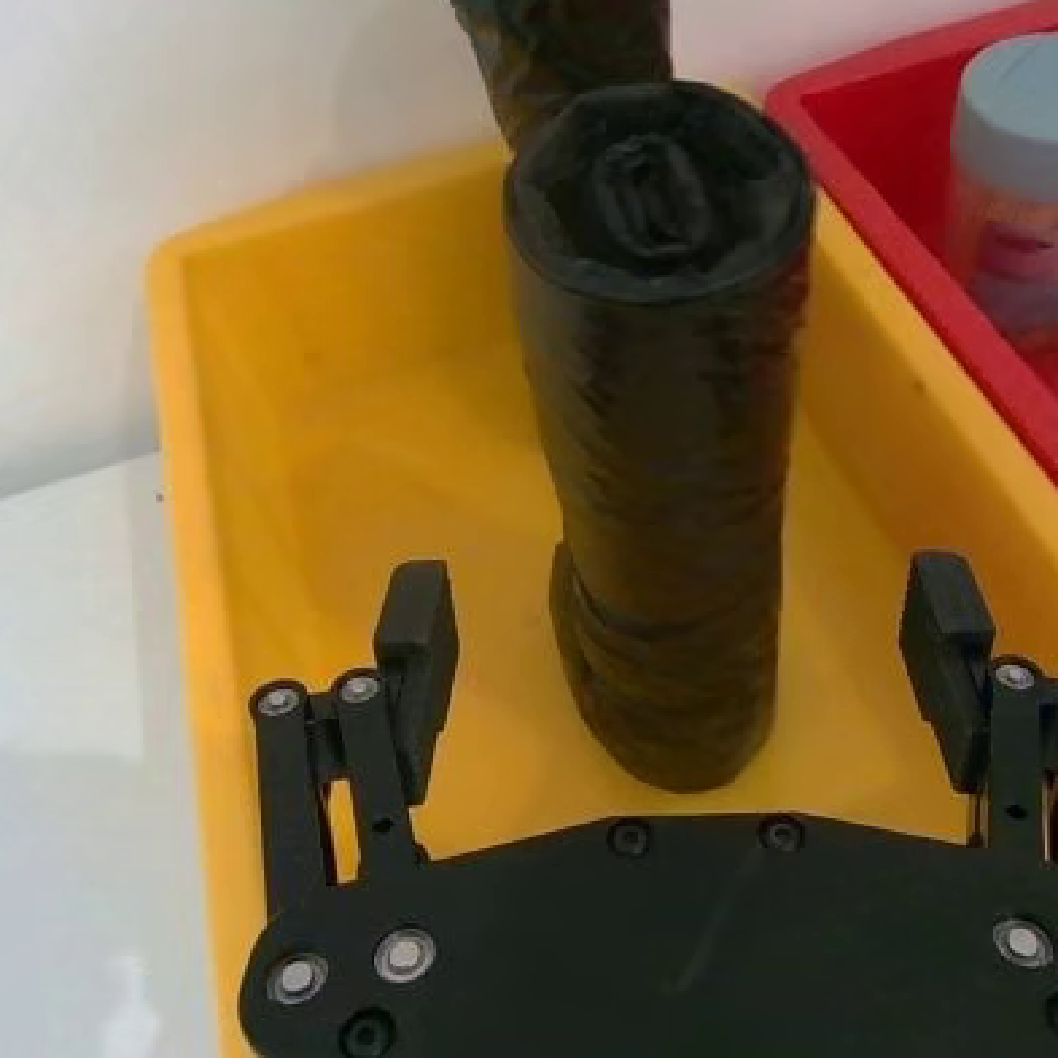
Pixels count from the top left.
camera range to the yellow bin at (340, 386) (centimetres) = 34.6
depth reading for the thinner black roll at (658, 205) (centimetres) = 14.3
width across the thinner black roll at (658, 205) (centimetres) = 3.8
